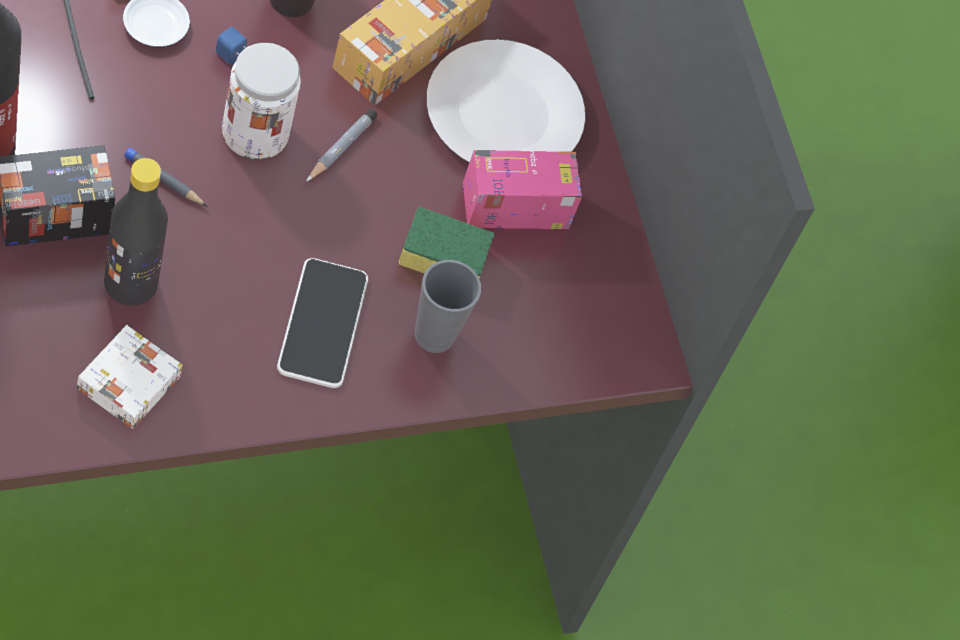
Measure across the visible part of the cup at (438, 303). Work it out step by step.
Physical size ≈ 5.7 cm
Edges: (420, 294), (466, 317)
Size in the image = √((466 − 420)² + (317 − 294)²) = 51 px
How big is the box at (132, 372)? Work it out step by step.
Physical size ≈ 8.9 cm
Edges: (102, 406), (156, 346)
Size in the image = √((156 − 102)² + (406 − 346)²) = 81 px
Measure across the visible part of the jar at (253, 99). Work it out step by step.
Physical size ≈ 7.6 cm
Edges: (228, 94), (294, 107)
Size in the image = √((294 − 228)² + (107 − 94)²) = 67 px
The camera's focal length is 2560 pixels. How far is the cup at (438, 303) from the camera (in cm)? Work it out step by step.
Distance = focal length × physical size / size in the image = 2560 × 5.7 / 51 = 286.1 cm
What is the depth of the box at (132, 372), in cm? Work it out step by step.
Distance = focal length × physical size / size in the image = 2560 × 8.9 / 81 = 281.3 cm
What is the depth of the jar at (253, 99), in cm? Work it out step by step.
Distance = focal length × physical size / size in the image = 2560 × 7.6 / 67 = 290.4 cm
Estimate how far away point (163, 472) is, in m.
3.525
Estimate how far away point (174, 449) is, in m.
2.755
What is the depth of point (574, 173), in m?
2.941
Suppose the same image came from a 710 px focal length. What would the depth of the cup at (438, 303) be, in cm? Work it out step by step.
Distance = focal length × physical size / size in the image = 710 × 5.7 / 51 = 79.4 cm
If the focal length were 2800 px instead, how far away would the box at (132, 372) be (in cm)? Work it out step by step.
Distance = focal length × physical size / size in the image = 2800 × 8.9 / 81 = 307.7 cm
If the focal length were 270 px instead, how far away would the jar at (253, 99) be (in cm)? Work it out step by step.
Distance = focal length × physical size / size in the image = 270 × 7.6 / 67 = 30.6 cm
